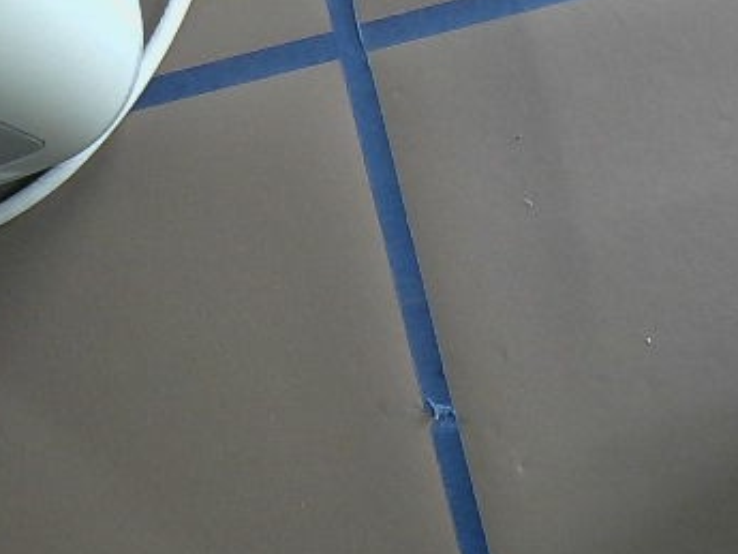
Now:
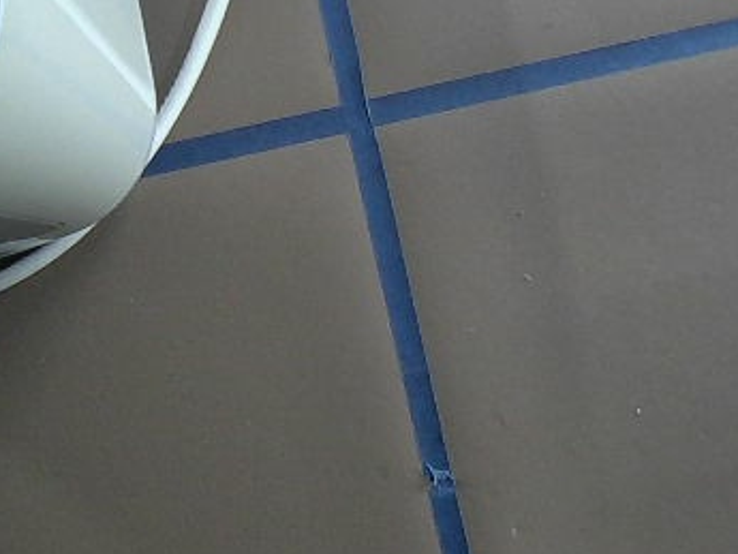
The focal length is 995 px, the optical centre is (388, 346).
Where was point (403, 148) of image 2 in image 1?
[397, 73]
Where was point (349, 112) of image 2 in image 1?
[341, 38]
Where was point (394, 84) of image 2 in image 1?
[387, 8]
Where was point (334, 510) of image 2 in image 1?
[333, 446]
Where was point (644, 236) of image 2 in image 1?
[650, 156]
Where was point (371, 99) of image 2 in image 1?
[363, 24]
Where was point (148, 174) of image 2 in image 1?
[141, 106]
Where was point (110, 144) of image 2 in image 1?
[83, 48]
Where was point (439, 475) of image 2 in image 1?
[441, 410]
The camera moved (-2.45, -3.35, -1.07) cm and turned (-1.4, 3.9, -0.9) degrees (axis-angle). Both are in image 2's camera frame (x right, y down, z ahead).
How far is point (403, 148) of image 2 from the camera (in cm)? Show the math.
Match in image 1: (397, 73)
Lens distortion: small
Without the rotation = (397, 73) rotated by (1.4, -3.9, 0.9) degrees = (334, 46)
Shift in y = 46 − 148 = -102 px
Pixels from centre = 46 − 346 = -300 px
Depth = (focal length × move down − pixels from centre × move ahead) / shift = (995 × (-3.35) − (-300) × (-1.07)) / (-102) = (-3333.25 − 321) / (-102) = -3654.25 / (-102) = 35.8 cm
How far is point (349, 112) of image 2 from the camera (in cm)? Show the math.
Match in image 1: (341, 38)
Lens distortion: small
Without the rotation = (341, 38) rotated by (1.4, -3.9, 0.9) degrees = (277, 8)
Shift in y = 8 − 112 = -104 px
Pixels from centre = 8 − 346 = -338 px
Depth = (focal length × move down − pixels from centre × move ahead) / shift = (995 × (-3.35) − (-338) × (-1.07)) / (-104) = (-3333.25 − 361.66) / (-104) = -3694.91 / (-104) = 35.5 cm
